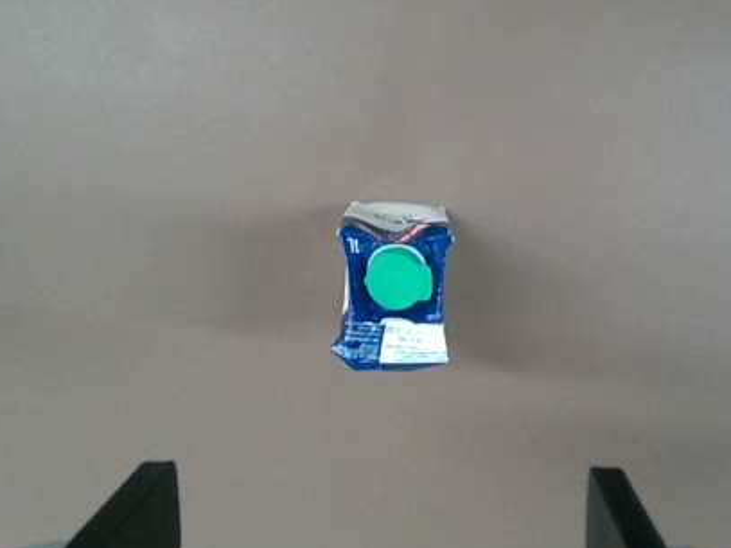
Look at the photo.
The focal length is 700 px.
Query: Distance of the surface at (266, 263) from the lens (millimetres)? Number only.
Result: 568
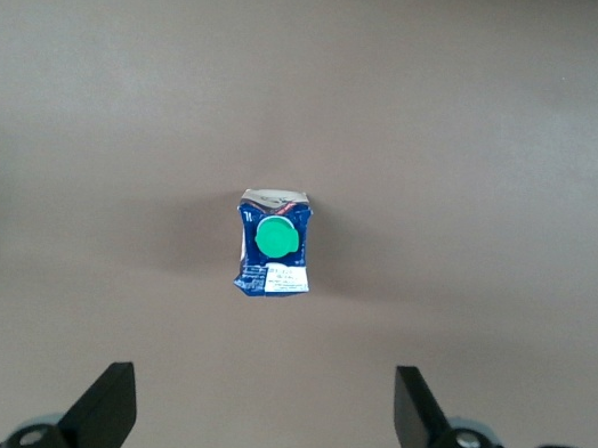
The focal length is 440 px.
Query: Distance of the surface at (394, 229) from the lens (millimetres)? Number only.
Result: 558
